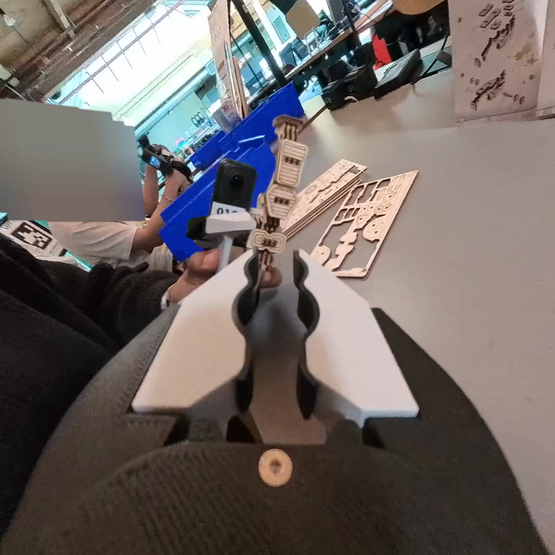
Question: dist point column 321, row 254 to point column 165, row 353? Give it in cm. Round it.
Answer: 27

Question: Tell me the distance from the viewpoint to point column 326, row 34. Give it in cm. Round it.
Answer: 276

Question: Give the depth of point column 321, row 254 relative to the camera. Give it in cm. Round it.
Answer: 33

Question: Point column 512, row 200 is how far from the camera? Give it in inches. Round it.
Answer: 9

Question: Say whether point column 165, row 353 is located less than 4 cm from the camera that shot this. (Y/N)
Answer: N.

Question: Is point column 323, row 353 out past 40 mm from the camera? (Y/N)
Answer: Y.

